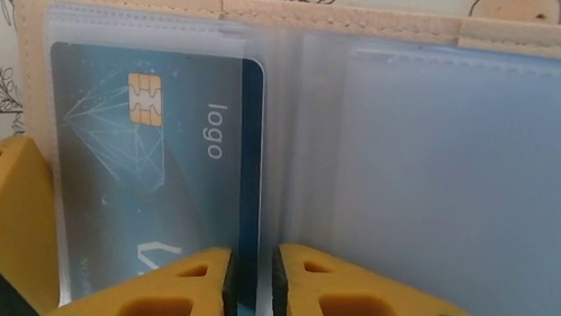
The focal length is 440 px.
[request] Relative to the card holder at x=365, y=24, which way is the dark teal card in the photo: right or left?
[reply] left
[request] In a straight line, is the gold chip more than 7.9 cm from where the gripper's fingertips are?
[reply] no
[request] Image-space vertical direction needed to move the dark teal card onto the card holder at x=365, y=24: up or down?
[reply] up
